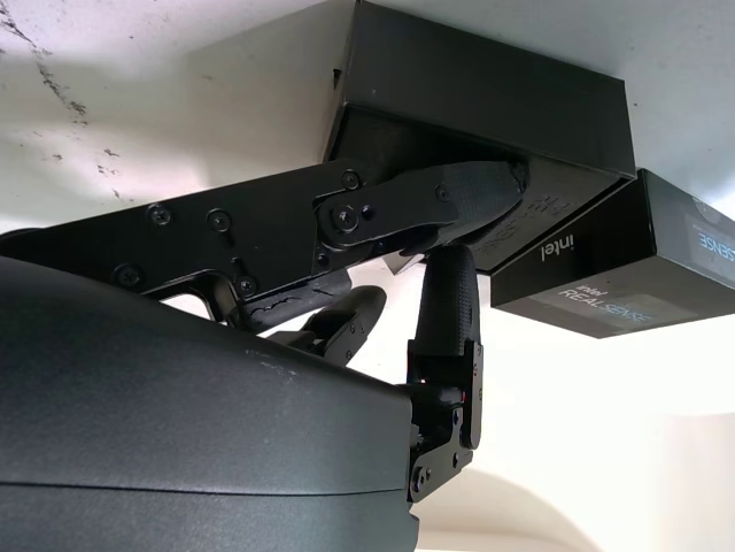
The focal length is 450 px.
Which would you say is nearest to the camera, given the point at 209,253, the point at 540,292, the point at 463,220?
the point at 209,253

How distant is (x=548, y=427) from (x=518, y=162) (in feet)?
3.102

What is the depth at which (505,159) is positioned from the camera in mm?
130

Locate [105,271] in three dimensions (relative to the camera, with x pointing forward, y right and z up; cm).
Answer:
(7.3, -4.4, 0.1)

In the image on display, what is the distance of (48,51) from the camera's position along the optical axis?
158mm

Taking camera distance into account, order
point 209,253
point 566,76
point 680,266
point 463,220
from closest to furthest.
point 209,253 → point 463,220 → point 566,76 → point 680,266

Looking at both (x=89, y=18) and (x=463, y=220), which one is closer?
(x=463, y=220)

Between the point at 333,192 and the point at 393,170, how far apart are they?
4.6 centimetres

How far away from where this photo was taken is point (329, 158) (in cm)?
13.8

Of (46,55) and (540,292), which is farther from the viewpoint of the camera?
(540,292)

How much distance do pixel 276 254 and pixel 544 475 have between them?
3.314 feet

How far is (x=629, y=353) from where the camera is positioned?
482mm

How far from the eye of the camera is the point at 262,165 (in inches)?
8.29

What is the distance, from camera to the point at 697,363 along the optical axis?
19.65 inches

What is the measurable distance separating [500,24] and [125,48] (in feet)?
0.411

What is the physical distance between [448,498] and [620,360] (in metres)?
0.572

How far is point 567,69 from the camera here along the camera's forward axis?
0.458ft

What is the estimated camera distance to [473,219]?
0.111 meters

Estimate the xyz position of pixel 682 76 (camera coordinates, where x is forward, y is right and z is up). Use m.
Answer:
(0.145, 0.099, 0.065)

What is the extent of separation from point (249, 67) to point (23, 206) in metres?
0.205

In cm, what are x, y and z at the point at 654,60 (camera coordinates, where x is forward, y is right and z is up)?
(14.0, 8.7, 6.8)

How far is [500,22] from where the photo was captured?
5.23 inches
